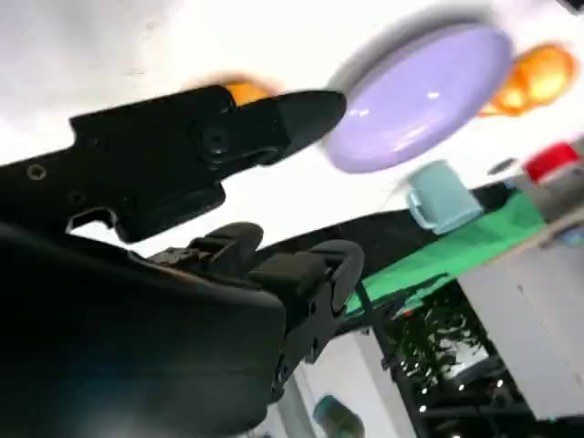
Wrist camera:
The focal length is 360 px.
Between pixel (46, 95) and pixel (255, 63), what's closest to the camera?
Pixel (46, 95).
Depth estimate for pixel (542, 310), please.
2.207 m.
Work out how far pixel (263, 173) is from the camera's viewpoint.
0.402 m.
